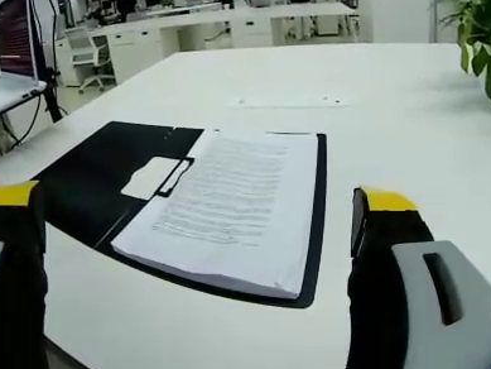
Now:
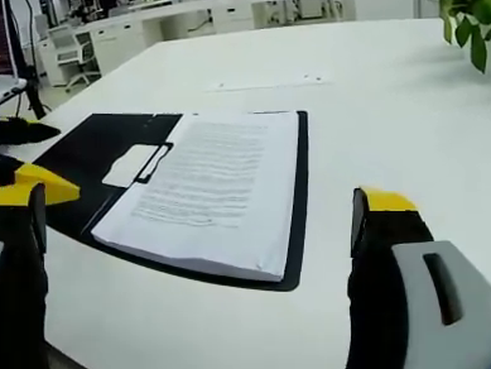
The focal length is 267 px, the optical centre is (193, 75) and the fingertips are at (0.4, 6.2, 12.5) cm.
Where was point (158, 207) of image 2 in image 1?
[179, 222]
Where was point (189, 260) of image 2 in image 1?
[210, 276]
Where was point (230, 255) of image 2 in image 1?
[249, 273]
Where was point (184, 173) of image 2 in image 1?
[206, 190]
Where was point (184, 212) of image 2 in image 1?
[206, 229]
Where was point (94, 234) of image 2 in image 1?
[113, 245]
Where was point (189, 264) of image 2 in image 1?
[210, 280]
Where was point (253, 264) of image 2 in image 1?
[272, 282]
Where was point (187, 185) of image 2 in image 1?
[208, 201]
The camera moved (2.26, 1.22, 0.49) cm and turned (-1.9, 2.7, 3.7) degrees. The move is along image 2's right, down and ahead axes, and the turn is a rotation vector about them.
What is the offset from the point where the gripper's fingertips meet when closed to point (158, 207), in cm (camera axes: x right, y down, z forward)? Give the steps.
Match in image 1: (179, 222)
Lens distortion: too large to triangulate
Estimated depth ~ 28.7 cm
Right of the camera ~ -4.2 cm
Down from the camera ~ 15.6 cm
From the fingertips = (right, down, depth) - fingertips = (-4.2, 15.6, 28.7) - (0.4, 6.2, 12.5) = (-4.6, 9.4, 16.2) cm
If I closed now, would that point be between the fingertips? no
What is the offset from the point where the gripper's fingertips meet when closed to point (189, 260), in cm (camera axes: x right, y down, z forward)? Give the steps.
Match in image 1: (210, 276)
Lens distortion: too large to triangulate
Estimated depth ~ 20.8 cm
Right of the camera ~ -0.4 cm
Down from the camera ~ 17.5 cm
From the fingertips = (right, down, depth) - fingertips = (-0.4, 17.5, 20.8) - (0.4, 6.2, 12.5) = (-0.8, 11.3, 8.3) cm
If I closed now, would that point be between the fingertips? no
